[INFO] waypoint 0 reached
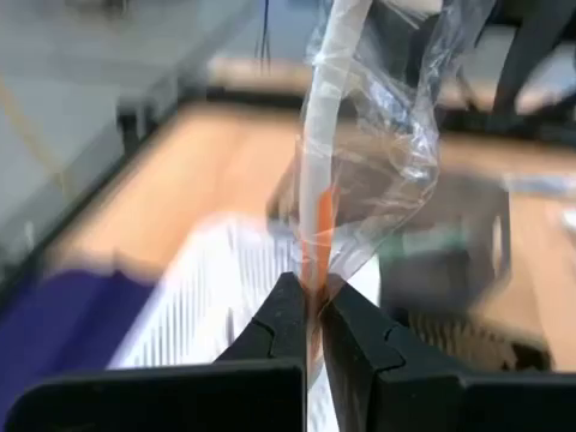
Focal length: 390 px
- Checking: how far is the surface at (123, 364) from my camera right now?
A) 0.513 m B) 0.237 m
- B) 0.237 m
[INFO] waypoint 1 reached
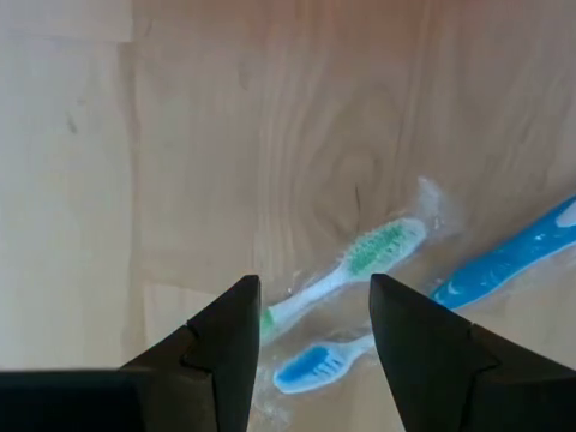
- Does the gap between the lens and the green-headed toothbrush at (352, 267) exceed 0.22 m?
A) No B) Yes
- A) No
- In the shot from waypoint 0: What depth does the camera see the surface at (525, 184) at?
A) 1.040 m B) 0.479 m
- B) 0.479 m
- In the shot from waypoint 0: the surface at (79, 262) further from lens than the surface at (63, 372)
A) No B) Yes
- B) Yes
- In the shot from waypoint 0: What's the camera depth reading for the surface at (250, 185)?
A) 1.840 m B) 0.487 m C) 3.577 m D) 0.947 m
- B) 0.487 m
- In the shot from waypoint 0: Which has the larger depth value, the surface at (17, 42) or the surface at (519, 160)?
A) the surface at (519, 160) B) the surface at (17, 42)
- B) the surface at (17, 42)
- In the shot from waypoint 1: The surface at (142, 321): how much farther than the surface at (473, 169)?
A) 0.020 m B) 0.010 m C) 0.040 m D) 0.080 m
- C) 0.040 m
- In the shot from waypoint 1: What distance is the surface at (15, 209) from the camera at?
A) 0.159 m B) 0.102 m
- A) 0.159 m
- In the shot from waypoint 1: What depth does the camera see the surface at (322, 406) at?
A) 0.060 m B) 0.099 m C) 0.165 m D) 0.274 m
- C) 0.165 m
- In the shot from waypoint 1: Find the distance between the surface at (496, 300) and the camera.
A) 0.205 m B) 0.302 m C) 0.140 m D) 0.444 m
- C) 0.140 m
